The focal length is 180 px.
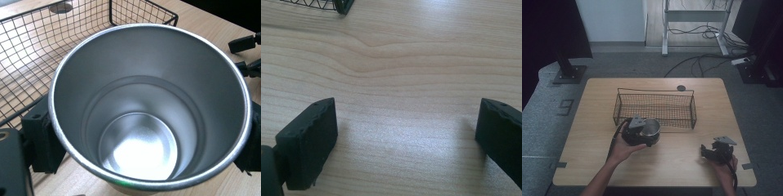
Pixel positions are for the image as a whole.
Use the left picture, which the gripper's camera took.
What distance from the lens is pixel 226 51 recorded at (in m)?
0.35

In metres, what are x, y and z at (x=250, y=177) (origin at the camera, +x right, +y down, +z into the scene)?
(0.139, 0.092, 0.203)

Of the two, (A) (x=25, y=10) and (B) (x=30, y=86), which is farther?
(A) (x=25, y=10)

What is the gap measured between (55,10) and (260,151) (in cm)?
44.7

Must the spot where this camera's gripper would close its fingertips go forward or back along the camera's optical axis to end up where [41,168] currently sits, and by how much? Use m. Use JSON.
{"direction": "back", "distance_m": 0.036}

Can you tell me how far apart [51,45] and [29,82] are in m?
0.09

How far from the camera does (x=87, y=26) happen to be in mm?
357

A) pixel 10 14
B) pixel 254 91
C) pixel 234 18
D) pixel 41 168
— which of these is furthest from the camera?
pixel 234 18

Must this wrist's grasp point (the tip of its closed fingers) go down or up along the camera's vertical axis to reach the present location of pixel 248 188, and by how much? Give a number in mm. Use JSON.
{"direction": "down", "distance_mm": 95}

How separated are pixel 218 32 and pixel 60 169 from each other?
396mm

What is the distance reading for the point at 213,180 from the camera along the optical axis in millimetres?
199

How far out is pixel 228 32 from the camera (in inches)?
15.13

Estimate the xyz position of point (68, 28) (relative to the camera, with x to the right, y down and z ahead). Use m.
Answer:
(-0.113, -0.126, 0.318)

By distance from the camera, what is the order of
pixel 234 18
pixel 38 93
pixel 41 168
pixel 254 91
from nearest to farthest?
1. pixel 41 168
2. pixel 38 93
3. pixel 254 91
4. pixel 234 18

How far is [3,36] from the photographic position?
0.32m

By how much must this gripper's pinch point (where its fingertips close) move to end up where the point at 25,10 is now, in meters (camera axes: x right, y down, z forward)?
(-0.238, -0.197, 0.267)

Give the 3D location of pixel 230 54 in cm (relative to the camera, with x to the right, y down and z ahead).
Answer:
(19.4, -8.5, 34.0)

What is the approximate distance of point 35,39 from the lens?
322 millimetres

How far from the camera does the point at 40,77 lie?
26.9cm

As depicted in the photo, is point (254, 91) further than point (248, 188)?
Yes

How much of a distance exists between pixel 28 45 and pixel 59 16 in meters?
0.11

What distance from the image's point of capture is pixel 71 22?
364 mm

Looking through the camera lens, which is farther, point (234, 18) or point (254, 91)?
point (234, 18)

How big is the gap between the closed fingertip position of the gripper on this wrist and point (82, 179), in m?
0.13

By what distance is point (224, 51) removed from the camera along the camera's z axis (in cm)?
34.6

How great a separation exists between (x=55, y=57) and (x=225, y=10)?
0.55 meters
